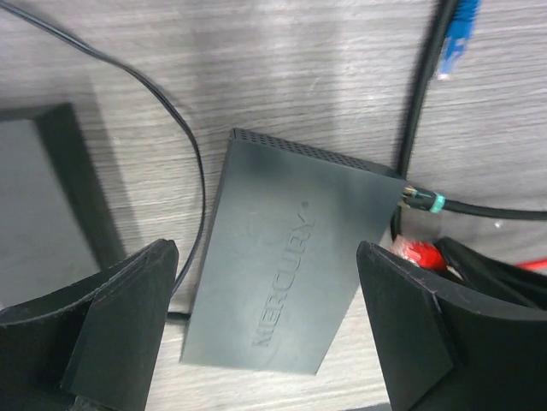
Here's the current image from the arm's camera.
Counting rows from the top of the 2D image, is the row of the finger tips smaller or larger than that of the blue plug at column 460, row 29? Larger
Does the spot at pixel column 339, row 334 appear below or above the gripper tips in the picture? Below
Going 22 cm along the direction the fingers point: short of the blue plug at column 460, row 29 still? No
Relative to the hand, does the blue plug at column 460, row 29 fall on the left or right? Right
